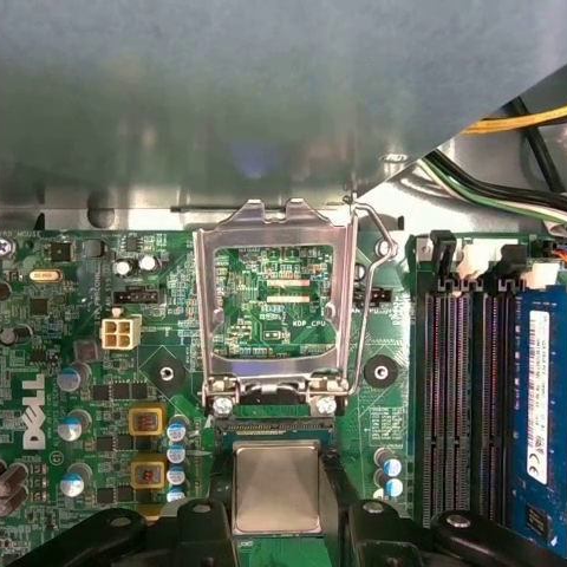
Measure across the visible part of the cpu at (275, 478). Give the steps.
Real span: about 3.0 cm
Opposite edges: (275, 442), (277, 533)
Span in pixels = sqrt((277 - 275)^2 + (533 - 442)^2) = 91 px
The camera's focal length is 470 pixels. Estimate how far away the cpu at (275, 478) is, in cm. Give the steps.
Depth = focal length * real span / span in pixels = 470 * 3.0 / 91 = 15.5 cm
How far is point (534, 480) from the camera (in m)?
0.148
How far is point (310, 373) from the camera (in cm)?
16.1
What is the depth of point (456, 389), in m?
0.162
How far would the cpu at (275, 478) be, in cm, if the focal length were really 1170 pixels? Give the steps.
Depth = focal length * real span / span in pixels = 1170 * 3.0 / 91 = 38.6 cm
